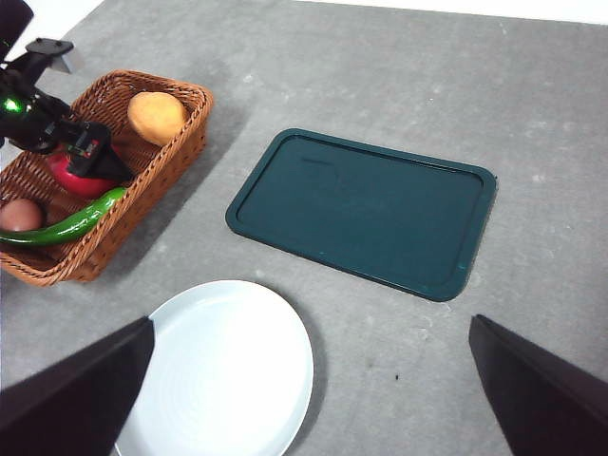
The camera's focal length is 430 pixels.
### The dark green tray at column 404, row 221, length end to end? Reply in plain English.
Tip to tip, the dark green tray at column 404, row 221 measures about 26.3 cm.

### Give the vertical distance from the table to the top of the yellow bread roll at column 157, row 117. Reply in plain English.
The top of the yellow bread roll at column 157, row 117 is 7.4 cm above the table.

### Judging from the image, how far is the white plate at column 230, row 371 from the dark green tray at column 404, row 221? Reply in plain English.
Between the white plate at column 230, row 371 and the dark green tray at column 404, row 221, the distance is 22.5 cm.

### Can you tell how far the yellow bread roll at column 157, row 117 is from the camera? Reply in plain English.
The yellow bread roll at column 157, row 117 has a depth from the camera of 51.2 cm.

